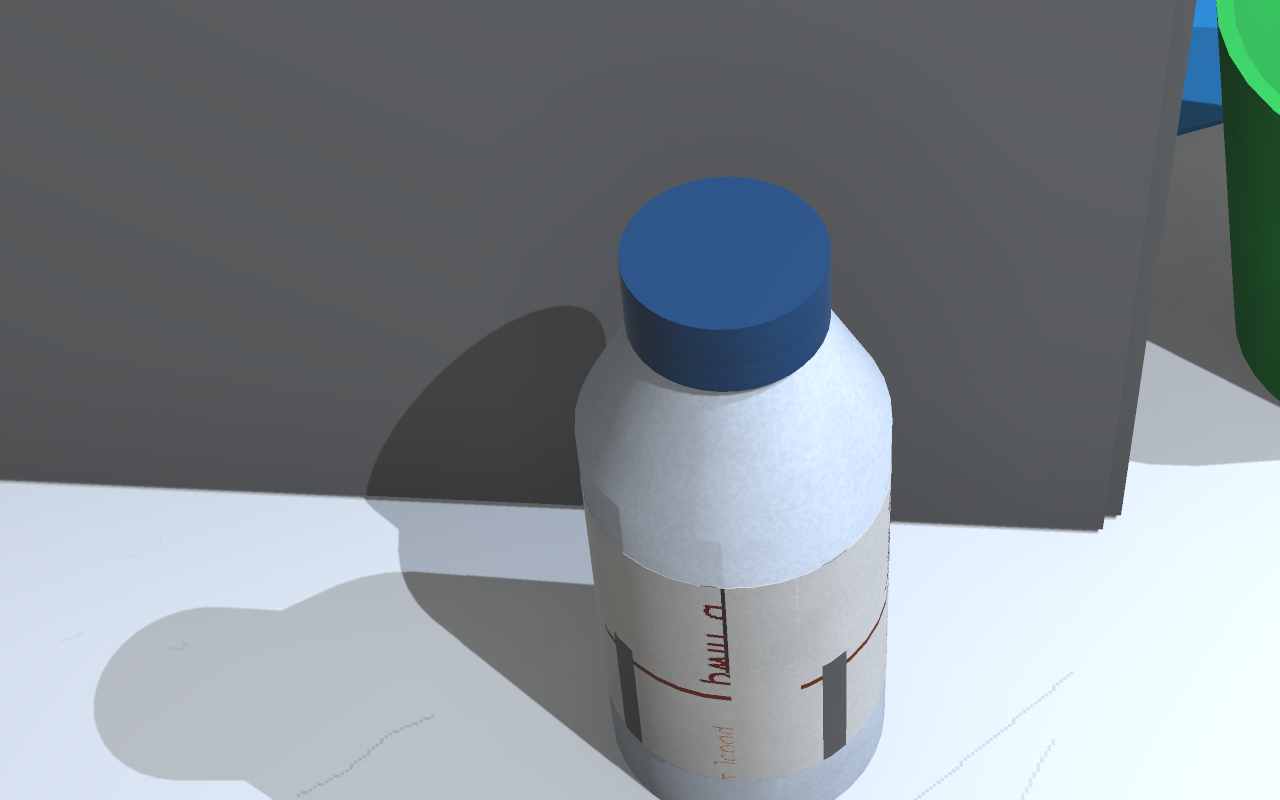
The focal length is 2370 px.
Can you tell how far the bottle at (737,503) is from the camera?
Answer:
34.3 cm
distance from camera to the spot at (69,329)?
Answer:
42.9 cm
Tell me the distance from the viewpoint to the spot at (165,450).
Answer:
45.3 cm
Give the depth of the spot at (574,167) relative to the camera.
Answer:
38.4 cm
